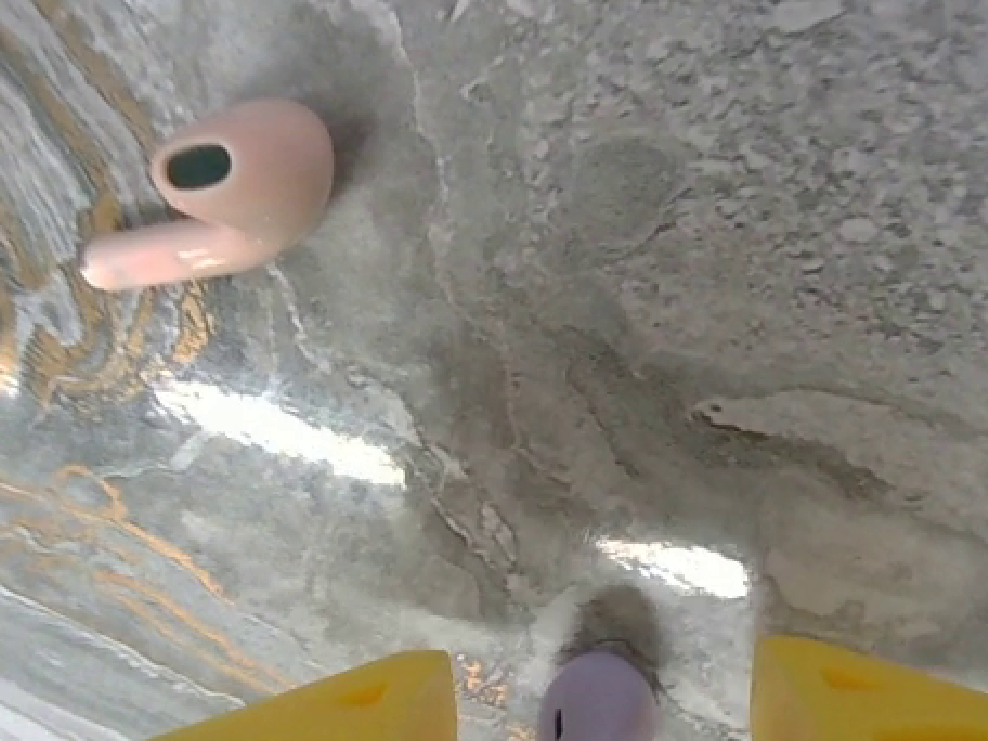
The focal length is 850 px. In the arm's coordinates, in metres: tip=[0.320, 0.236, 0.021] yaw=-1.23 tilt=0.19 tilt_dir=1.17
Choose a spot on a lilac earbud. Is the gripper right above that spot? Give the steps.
Lilac earbud: at (596, 724)
Spot straight below the gripper: (602, 677)
Offset right in the image ≈ 0.000 m
Offset up in the image ≈ -0.003 m
Image right, in the arm's axes = (cos(yaw), sin(yaw)) = (cos(-1.23), sin(-1.23)) = (0.334, -0.942)
Image up, in the arm's axes = (-sin(yaw), cos(yaw)) = (0.942, 0.334)
Move = offset right × image right + offset up × image up = 0.000 × (0.334, -0.942) + (-0.003) × (0.942, 0.334) = (-0.003, -0.001) m
New position = tip + move = (0.320, 0.236) + (-0.003, -0.001) = (0.317, 0.235) m
Length of the move = √((-0.003)² + (-0.001)²) = 0.003 m
Lined up (within 0.02 m)? 0.003 < 0.02, so yes
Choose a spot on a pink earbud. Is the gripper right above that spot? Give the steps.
Pink earbud: at (250, 172)
Spot straight below the gripper: (602, 677)
Offset right in the image ≈ -0.029 m
Offset up in the image ≈ 0.057 m
Image right, in the arm's axes = (cos(yaw), sin(yaw)) = (cos(-1.23), sin(-1.23)) = (0.334, -0.942)
Image up, in the arm's axes = (-sin(yaw), cos(yaw)) = (0.942, 0.334)
Move = offset right × image right + offset up × image up = -0.029 × (0.334, -0.942) + 0.057 × (0.942, 0.334) = (0.044, 0.046) m
New position = tip + move = (0.320, 0.236) + (0.044, 0.046) = (0.364, 0.282) m
Length of the move = √(0.044² + 0.046²) = 0.064 m
Lined up (within 0.02 m)? 0.064 ≥ 0.02, so no
